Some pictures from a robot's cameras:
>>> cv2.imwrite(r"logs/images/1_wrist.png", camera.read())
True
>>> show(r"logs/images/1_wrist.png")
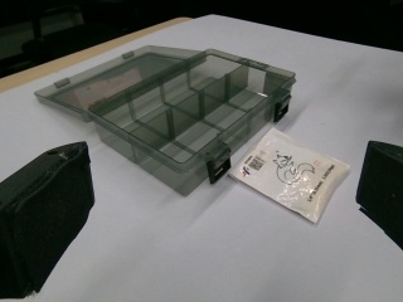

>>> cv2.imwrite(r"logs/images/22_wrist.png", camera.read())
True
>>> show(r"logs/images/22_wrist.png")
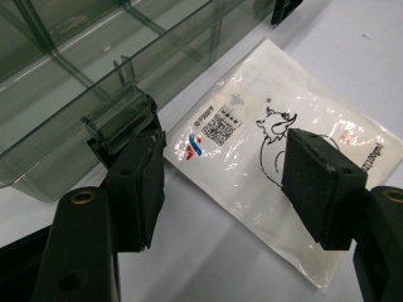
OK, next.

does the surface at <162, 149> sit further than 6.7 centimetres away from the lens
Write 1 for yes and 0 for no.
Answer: 1
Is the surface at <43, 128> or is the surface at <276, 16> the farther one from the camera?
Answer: the surface at <276, 16>
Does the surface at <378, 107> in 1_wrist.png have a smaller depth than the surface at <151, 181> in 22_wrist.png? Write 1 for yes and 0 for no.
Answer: 0
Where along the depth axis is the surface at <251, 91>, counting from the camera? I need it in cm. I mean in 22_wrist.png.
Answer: about 12.4 centimetres
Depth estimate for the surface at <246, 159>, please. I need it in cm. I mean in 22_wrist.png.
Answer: about 11.5 centimetres
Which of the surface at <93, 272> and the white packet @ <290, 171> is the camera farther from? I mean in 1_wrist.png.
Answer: the white packet @ <290, 171>
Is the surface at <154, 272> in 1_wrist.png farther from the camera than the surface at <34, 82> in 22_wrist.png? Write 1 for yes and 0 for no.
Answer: 1
